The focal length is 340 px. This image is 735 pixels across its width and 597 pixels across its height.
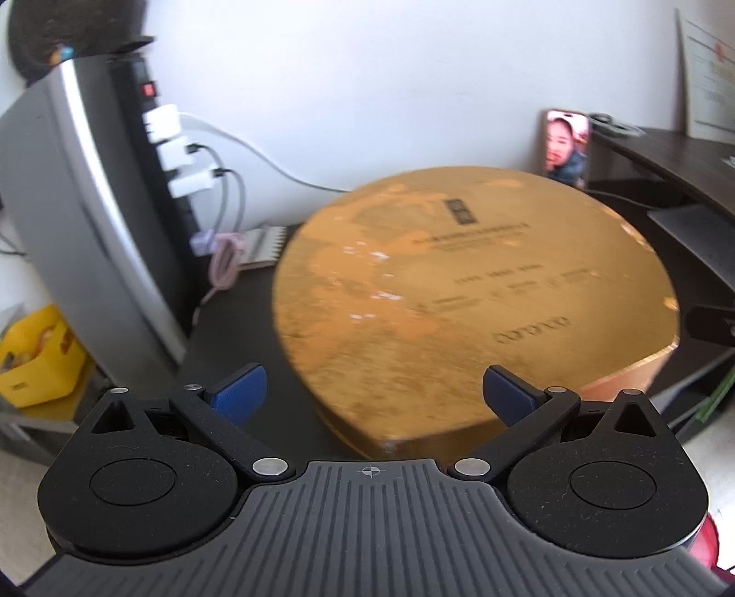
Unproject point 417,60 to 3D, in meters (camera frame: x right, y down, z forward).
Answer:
(0.067, -0.366, 0.462)

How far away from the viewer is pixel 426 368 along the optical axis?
0.702 ft

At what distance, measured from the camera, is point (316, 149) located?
538 millimetres

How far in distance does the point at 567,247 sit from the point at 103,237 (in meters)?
0.551

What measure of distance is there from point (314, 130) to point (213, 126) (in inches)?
6.78

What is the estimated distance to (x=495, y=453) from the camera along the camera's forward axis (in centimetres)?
6.6

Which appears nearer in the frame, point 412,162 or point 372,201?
point 372,201

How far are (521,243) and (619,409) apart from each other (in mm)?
237

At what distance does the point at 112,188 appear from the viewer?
342 mm

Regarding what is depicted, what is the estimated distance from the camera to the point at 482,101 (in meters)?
0.512

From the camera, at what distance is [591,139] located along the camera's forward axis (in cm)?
50.4

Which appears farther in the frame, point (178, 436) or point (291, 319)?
point (291, 319)

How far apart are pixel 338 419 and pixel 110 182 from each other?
0.413 meters

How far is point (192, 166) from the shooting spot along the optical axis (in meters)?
0.464

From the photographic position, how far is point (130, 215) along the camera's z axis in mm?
383

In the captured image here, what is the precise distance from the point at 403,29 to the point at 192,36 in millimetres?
337

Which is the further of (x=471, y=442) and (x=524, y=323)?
(x=524, y=323)

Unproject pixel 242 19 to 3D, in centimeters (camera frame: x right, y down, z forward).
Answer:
(-20.5, -41.3, 37.8)

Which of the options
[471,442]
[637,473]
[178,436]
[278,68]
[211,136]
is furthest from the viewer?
[211,136]

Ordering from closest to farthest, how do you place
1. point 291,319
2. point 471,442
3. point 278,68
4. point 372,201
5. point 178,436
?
1. point 178,436
2. point 471,442
3. point 291,319
4. point 372,201
5. point 278,68

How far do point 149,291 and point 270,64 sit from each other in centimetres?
39.1

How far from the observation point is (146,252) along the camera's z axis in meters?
0.419

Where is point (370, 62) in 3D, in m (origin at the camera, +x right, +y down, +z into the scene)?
(-0.009, -0.356, 0.456)
